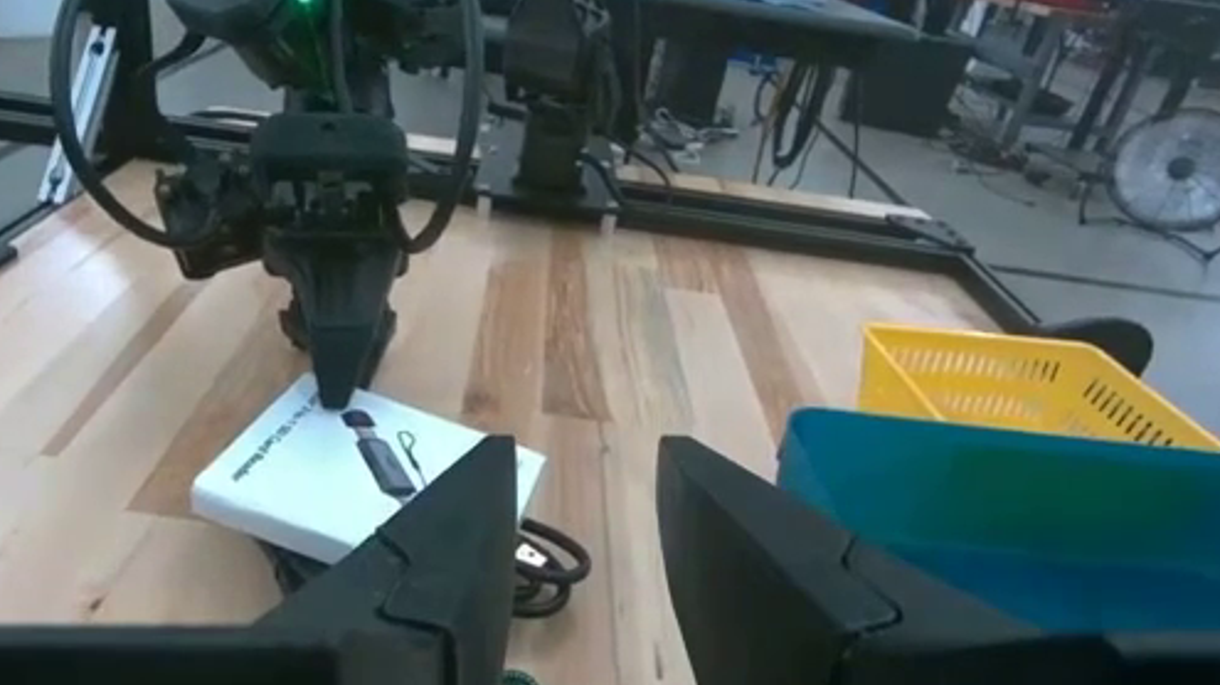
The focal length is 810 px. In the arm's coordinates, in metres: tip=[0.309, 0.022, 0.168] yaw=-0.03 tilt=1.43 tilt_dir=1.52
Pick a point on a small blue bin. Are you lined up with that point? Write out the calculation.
Small blue bin: pixel (1098, 533)
Spot straight below the gripper: below the image
Offset right in the image ≈ 0.303 m
Offset up in the image ≈ 0.205 m
Image right, in the arm's axes = (cos(yaw), sin(yaw)) = (cos(-0.03), sin(-0.03)) = (1.000, -0.030)
Image up, in the arm's axes = (-sin(yaw), cos(yaw)) = (0.030, 1.000)
Move = offset right × image right + offset up × image up = 0.303 × (1.000, -0.030) + 0.205 × (0.030, 1.000) = (0.309, 0.196) m
New position = tip + move = (0.309, 0.022) + (0.309, 0.196) = (0.618, 0.218) m
Distance to move = √(0.309² + 0.196²) = 0.366 m
Lined up (within 0.02 m)? 0.366 ≥ 0.02, so no
